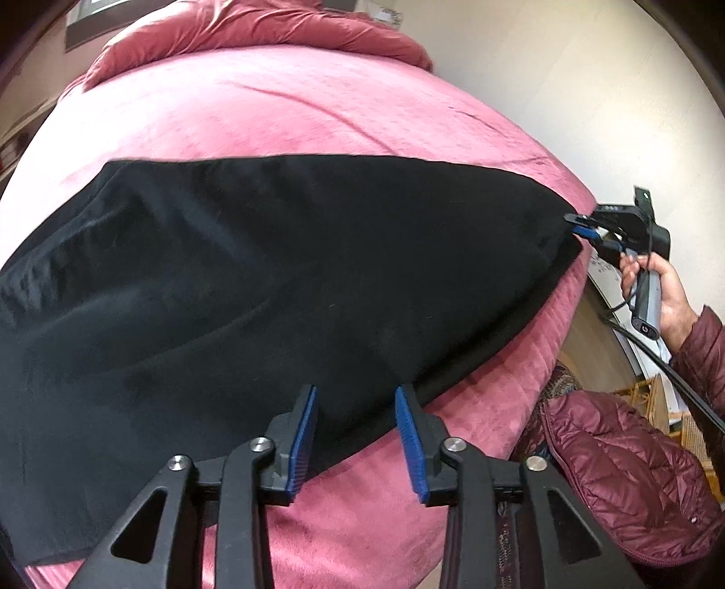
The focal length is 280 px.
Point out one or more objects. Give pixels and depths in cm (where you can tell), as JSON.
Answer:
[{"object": "pink bed", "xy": [316, 104], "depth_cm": 33.4}, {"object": "bunched red duvet", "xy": [254, 22]}]

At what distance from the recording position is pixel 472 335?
0.632 ft

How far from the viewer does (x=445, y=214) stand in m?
0.235

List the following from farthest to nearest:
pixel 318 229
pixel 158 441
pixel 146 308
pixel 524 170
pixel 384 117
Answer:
pixel 524 170, pixel 384 117, pixel 318 229, pixel 146 308, pixel 158 441

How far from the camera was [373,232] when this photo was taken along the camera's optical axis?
20.5 centimetres

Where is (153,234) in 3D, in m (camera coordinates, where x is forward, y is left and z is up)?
(0.153, 0.143, 0.059)

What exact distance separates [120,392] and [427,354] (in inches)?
7.51

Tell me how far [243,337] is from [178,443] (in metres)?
0.071

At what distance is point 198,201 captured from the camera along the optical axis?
0.172 metres

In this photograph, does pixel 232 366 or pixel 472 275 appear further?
pixel 472 275

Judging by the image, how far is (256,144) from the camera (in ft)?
0.801

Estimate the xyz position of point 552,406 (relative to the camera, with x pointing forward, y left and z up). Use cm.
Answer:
(22.9, -20.7, -9.4)

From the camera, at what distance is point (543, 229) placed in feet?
0.969

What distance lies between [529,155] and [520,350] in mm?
729

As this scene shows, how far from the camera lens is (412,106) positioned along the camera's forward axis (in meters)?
0.455

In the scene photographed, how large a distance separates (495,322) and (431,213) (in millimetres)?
110

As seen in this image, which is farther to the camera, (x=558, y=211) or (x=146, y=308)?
(x=558, y=211)

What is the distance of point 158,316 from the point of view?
0.135 metres
